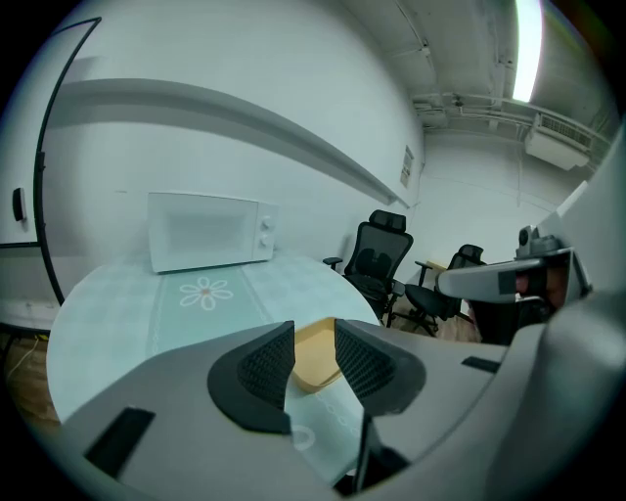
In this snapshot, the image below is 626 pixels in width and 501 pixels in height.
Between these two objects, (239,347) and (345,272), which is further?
(345,272)

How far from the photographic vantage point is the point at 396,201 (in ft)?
6.66

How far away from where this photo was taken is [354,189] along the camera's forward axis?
142.9 centimetres

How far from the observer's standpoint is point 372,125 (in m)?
1.07

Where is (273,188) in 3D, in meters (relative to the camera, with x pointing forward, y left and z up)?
(0.896, 0.266, 0.397)

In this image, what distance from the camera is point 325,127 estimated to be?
0.81m

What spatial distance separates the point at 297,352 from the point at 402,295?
33.78 inches

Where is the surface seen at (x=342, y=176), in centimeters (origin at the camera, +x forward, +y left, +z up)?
(126.7, -26.1, 67.4)

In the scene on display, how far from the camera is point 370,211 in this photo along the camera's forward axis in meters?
1.77

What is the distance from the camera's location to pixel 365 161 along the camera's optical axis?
1169 millimetres

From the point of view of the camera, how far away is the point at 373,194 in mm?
1690

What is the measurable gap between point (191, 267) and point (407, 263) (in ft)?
9.51

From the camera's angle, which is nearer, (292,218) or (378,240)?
(292,218)

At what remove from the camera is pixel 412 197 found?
2.21 m

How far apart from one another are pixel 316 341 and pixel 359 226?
1.29m

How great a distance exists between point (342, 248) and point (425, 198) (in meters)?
1.96

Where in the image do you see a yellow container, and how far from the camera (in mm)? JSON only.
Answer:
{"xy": [316, 357], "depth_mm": 262}
